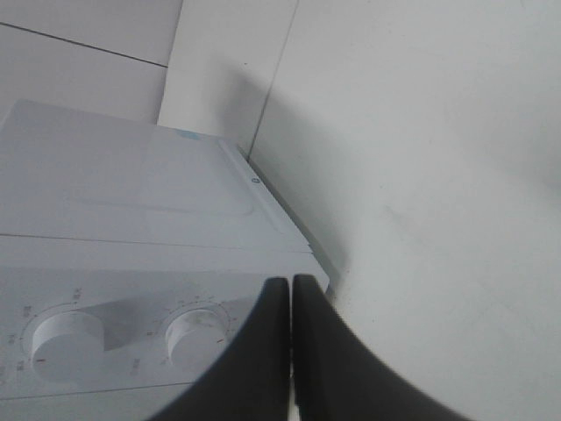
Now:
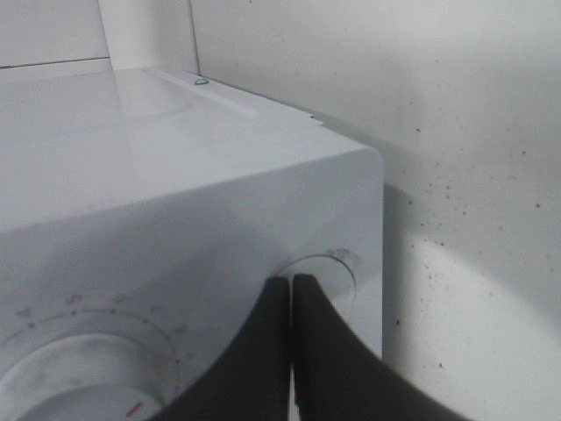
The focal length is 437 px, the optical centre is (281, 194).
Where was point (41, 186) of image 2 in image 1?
[209, 251]
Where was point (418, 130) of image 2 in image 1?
[348, 271]
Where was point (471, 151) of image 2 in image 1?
[361, 290]
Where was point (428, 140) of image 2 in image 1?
[349, 277]
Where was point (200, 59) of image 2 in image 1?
[254, 149]
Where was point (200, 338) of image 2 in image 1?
[240, 323]
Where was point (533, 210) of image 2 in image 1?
[370, 321]
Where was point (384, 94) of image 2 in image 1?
[341, 248]
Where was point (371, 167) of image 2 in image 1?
[324, 280]
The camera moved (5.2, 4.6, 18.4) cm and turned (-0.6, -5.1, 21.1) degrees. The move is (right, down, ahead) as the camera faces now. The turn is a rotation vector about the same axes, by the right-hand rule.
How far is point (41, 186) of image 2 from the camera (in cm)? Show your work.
In image 1: (209, 251)
Lens distortion: small
With the camera's turn undone = (209, 251) rotated by (0.6, 5.1, -21.1) degrees = (272, 261)
Disparity in x = 272 − 41 = 231 px
Pixels from centre = 272 − 281 = -9 px
Depth = (focal length × move right − pixels from centre × move ahead) / disparity = (437 × 5.2 − (-9) × 18.4) / 231 = (2272.4 − (-165.6)) / 231 = 2438 / 231 = 10.6 cm
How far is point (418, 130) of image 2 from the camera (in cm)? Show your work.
In image 1: (348, 271)
Lens distortion: small
With the camera's turn undone = (348, 271) rotated by (0.6, 5.1, -21.1) degrees = (411, 231)
Disparity in y = 231 − 130 = 101 px
Pixels from centre = 231 − 194 = 37 px
Depth = (focal length × move down − pixels from centre × move ahead) / disparity = (437 × 4.6 − 37 × 18.4) / 101 = (2010.2 − 680.8) / 101 = 1329.4 / 101 = 13.2 cm
